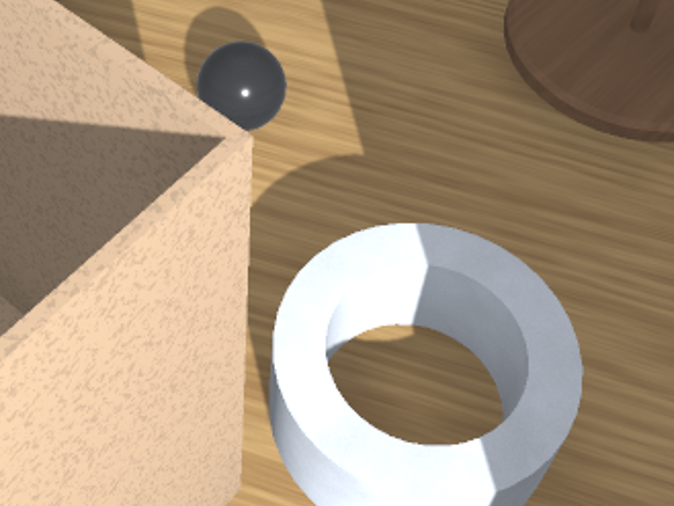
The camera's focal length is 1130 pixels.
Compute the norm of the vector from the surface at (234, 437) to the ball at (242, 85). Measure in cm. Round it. Roughly 18 cm
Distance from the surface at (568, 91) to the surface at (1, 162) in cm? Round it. Roughly 29 cm
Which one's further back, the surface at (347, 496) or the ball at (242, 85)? The ball at (242, 85)
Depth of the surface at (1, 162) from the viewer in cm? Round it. Roughly 37 cm
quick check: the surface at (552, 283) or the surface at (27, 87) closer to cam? The surface at (27, 87)
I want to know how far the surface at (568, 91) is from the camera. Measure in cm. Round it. Roughly 56 cm
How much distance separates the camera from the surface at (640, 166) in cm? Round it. Roughly 55 cm
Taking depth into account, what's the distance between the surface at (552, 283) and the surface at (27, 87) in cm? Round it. Roughly 27 cm
